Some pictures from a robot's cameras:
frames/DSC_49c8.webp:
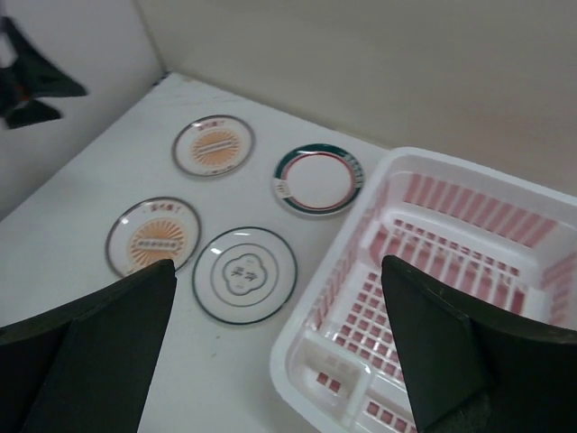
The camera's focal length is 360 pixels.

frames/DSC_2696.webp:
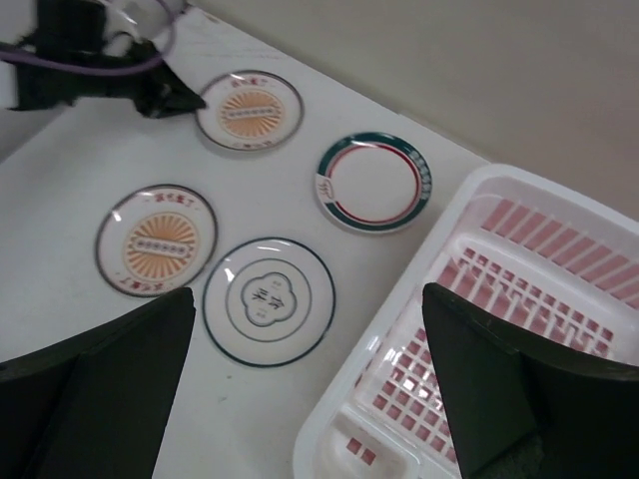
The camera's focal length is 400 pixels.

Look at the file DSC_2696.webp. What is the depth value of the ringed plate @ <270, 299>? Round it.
Somewhere near 21 in.
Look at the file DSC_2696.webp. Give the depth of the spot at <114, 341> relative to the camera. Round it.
Around 4 in.
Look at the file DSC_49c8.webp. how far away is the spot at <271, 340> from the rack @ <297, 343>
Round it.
Approximately 5 in.
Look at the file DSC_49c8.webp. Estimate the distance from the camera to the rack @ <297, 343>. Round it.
17 in from the camera.
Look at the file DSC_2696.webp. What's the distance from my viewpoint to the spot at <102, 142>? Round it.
Roughly 26 in.
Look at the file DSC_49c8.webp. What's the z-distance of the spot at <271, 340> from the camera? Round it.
Maybe 22 in.
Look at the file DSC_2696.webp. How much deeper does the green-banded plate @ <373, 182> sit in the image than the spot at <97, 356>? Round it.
Around 21 in deeper.
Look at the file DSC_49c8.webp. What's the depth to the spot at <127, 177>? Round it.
30 in, roughly.
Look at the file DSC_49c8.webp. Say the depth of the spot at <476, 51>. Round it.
I'd estimate 20 in.
